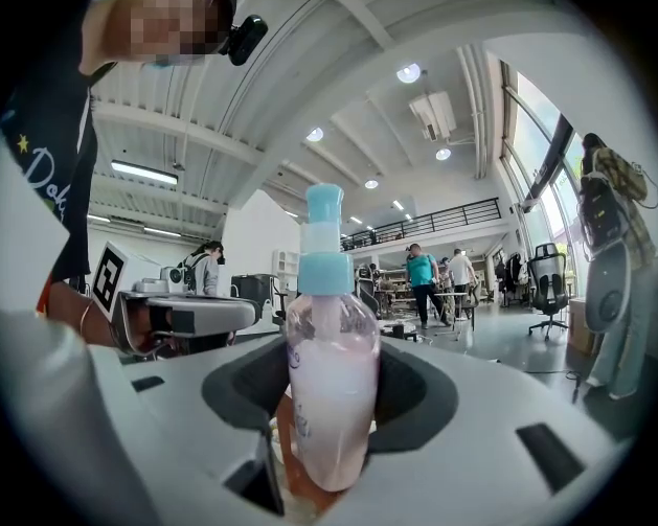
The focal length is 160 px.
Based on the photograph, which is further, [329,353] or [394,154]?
[394,154]

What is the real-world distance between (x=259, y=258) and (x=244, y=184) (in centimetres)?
198.5

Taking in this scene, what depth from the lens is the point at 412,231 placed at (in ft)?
19.251

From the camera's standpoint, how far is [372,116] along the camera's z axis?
363.1 centimetres

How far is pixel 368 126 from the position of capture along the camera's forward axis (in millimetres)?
3989

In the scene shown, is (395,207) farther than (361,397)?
Yes

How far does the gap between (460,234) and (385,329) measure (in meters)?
5.394

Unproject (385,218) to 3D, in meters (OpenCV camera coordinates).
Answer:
(2.605, -2.068, 6.895)

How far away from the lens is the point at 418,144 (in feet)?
14.193

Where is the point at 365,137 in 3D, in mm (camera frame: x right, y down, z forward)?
(1257, -4275, 4453)

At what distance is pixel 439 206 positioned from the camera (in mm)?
5079

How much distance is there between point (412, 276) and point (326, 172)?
5664 millimetres

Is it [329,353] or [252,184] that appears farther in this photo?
[252,184]

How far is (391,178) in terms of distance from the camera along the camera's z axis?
20.600 feet

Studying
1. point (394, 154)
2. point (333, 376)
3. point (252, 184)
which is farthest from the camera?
point (394, 154)

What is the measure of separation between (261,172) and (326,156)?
4.405m

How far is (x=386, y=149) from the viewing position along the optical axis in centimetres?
487.7

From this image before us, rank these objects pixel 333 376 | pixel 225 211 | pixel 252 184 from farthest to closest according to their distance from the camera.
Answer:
pixel 225 211 → pixel 252 184 → pixel 333 376

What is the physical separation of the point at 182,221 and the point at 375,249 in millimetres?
6900

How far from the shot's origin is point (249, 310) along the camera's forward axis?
4.98 inches

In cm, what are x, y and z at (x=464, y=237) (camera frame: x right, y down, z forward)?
(460.6, -82.8, 434.9)

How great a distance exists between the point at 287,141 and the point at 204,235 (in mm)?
4595

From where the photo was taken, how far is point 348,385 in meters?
0.064
